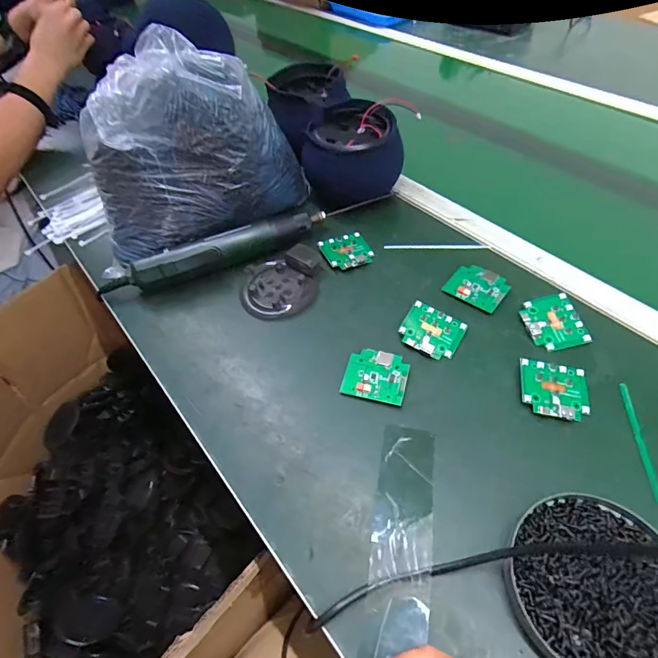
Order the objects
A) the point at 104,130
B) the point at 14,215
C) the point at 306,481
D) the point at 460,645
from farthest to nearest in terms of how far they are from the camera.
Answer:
the point at 14,215 > the point at 104,130 > the point at 306,481 > the point at 460,645

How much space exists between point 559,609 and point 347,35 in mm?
1519

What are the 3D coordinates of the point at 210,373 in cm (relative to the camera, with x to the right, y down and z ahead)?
(-12.4, 4.7, 43.8)

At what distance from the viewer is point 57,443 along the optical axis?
0.852 meters

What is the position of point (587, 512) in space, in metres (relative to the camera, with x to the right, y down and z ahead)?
(0.192, 0.136, 0.311)

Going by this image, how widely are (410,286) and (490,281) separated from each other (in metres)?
0.089

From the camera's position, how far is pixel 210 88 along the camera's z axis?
45.0 cm

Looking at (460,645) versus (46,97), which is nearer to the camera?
(460,645)

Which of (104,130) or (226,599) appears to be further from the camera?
(104,130)

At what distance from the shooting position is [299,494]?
351 millimetres

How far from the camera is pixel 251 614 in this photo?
46.7 cm

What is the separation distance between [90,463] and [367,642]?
0.772 m

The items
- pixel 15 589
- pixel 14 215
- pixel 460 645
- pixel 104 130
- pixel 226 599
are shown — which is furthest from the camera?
pixel 14 215

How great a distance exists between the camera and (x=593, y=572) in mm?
283

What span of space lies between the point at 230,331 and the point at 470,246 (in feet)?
1.018

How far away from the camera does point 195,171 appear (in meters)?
0.490

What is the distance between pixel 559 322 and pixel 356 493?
27.2 centimetres

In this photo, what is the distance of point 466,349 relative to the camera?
0.426 meters

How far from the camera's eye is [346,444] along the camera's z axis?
37.2 centimetres

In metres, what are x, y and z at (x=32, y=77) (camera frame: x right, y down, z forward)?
(-0.509, -0.431, 0.719)

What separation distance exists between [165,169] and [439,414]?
40.4cm

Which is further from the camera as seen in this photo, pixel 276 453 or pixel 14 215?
pixel 14 215

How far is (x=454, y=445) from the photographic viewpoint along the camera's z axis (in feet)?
1.203
